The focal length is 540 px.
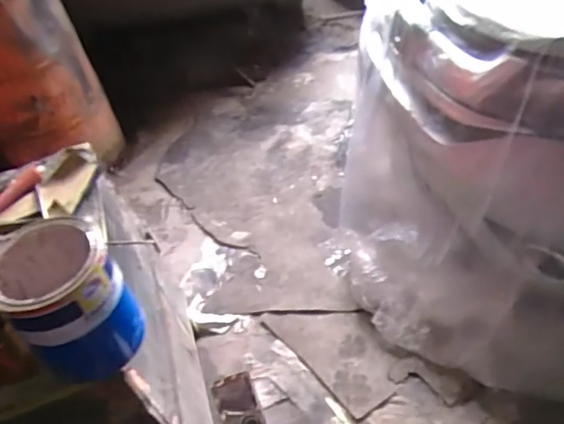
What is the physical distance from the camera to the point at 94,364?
86.7cm

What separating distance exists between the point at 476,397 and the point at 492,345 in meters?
0.167

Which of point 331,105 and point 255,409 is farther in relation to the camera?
point 331,105

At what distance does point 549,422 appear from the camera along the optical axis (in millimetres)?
1381

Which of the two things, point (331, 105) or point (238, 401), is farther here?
point (331, 105)

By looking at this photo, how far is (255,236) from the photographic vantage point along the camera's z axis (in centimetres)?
205.6

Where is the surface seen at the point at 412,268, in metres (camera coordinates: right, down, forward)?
(0.401, 0.174, 1.650)

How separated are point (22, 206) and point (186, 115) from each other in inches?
62.76

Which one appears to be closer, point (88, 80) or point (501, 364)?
point (501, 364)

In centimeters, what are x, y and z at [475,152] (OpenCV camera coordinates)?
(47.9, -14.6, 132.8)

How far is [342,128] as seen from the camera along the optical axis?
8.116ft

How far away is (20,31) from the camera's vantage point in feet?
6.686

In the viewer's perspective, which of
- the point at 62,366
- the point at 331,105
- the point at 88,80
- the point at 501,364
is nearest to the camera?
the point at 62,366

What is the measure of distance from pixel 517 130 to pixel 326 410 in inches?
35.66

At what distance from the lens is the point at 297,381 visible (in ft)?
5.290

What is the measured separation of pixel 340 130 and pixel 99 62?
1.132m

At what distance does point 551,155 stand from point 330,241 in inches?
36.29

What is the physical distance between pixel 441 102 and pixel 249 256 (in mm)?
945

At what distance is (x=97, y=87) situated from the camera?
94.47 inches

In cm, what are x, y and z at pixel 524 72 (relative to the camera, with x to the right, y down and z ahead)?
(50.4, -28.9, 111.2)

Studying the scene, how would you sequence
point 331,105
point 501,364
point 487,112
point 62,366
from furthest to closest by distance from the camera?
1. point 331,105
2. point 501,364
3. point 487,112
4. point 62,366

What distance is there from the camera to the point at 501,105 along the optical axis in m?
1.191

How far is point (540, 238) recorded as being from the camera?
1247 millimetres
